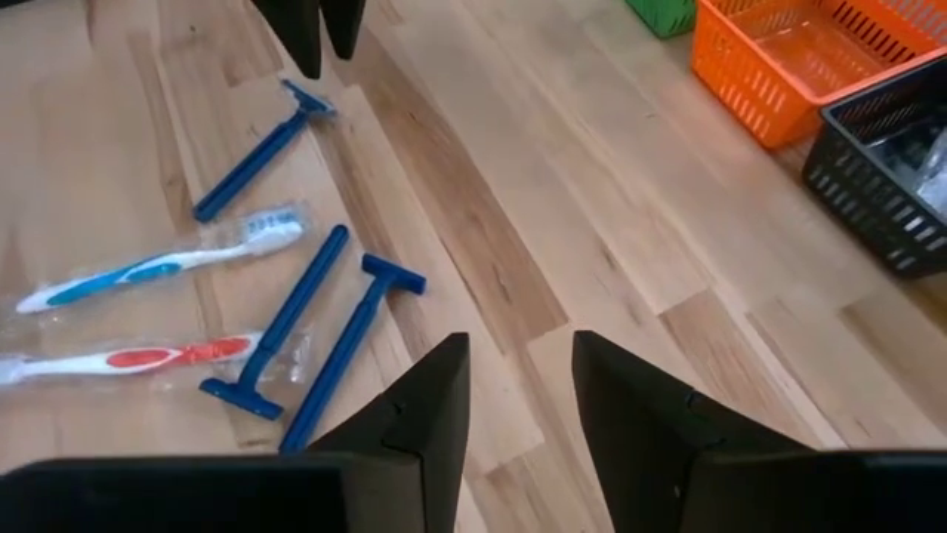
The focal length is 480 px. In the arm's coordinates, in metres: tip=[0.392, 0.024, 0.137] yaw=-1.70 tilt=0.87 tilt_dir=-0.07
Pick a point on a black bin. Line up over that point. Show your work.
Black bin: at (882, 126)
Where the gripper would land: (527, 445)
Error right in the image ≈ 0.237 m
Error up in the image ≈ 0.190 m
Image right, in the arm's axes = (cos(yaw), sin(yaw)) = (cos(-1.70), sin(-1.70)) = (-0.129, -0.992)
Image up, in the arm's axes = (-sin(yaw), cos(yaw)) = (0.992, -0.129)
Move = error right * image right + error up * image up = 0.237 * (-0.129, -0.992) + 0.190 * (0.992, -0.129) = (0.158, -0.260) m
Target = tip + move = (0.392, 0.024) + (0.158, -0.260) = (0.550, -0.236) m
Distance to move = sqrt(0.158^2 + (-0.260)^2) = 0.304 m
Already lined up (within 0.02 m)? 0.304 >= 0.02, so no
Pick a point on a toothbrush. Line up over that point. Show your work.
Toothbrush: at (274, 228)
Where the gripper would land: (527, 445)
Error right in the image ≈ -0.146 m
Error up in the image ≈ 0.121 m
Image right, in the arm's axes = (cos(yaw), sin(yaw)) = (cos(-1.70), sin(-1.70)) = (-0.129, -0.992)
Image up, in the arm's axes = (-sin(yaw), cos(yaw)) = (0.992, -0.129)
Move = error right * image right + error up * image up = -0.146 * (-0.129, -0.992) + 0.121 * (0.992, -0.129) = (0.139, 0.129) m
Target = tip + move = (0.392, 0.024) + (0.139, 0.129) = (0.531, 0.153) m
Distance to move = sqrt(0.139^2 + 0.129^2) = 0.190 m
Already lined up (within 0.02 m)? 0.190 >= 0.02, so no
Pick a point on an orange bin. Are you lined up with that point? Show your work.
Orange bin: at (790, 54)
Where the gripper would land: (527, 445)
Error right in the image ≈ 0.210 m
Error up in the image ≈ 0.276 m
Image right, in the arm's axes = (cos(yaw), sin(yaw)) = (cos(-1.70), sin(-1.70)) = (-0.129, -0.992)
Image up, in the arm's axes = (-sin(yaw), cos(yaw)) = (0.992, -0.129)
Move = error right * image right + error up * image up = 0.210 * (-0.129, -0.992) + 0.276 * (0.992, -0.129) = (0.247, -0.244) m
Target = tip + move = (0.392, 0.024) + (0.247, -0.244) = (0.639, -0.220) m
Distance to move = sqrt(0.247^2 + (-0.244)^2) = 0.347 m
Lined up (within 0.02 m)? 0.347 >= 0.02, so no
